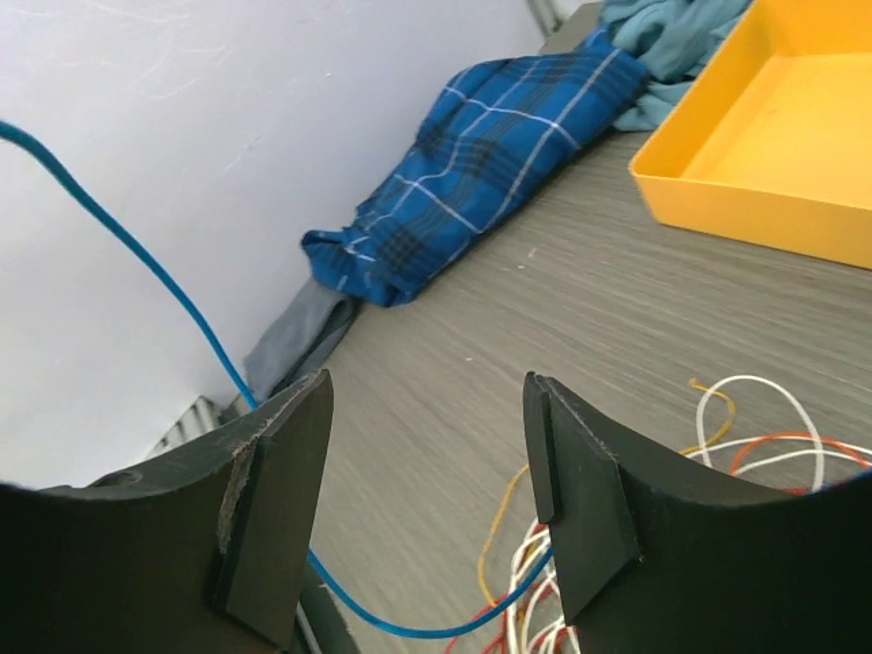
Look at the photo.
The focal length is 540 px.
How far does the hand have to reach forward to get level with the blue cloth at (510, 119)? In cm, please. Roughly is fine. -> ~41 cm
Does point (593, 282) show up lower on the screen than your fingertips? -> no
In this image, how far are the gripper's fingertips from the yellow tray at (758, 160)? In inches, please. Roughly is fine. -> ~15 in
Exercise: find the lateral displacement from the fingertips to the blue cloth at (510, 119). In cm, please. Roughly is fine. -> right 7 cm
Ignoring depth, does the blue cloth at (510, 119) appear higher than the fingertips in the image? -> yes
